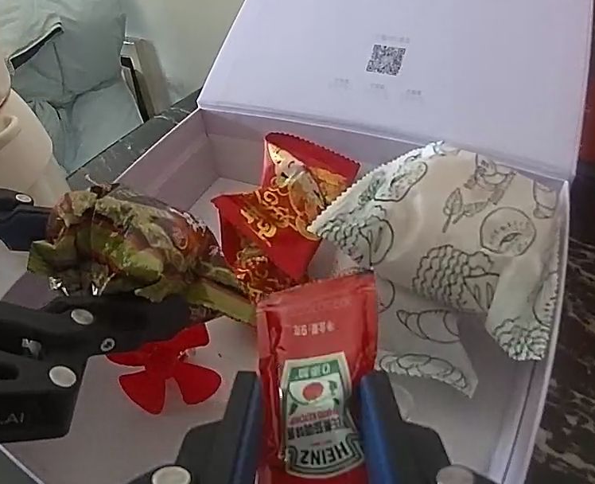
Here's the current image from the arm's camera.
Give the depth of point (31, 282) relative to the camera.
Answer: I'd estimate 21.1 cm.
whats closer to the camera point (281, 259) or point (194, 17)
Answer: Point (281, 259) sits closer.
Looking at this photo, is point (529, 300) or point (328, 1) farther from where the picture was taken?
Answer: That's point (328, 1).
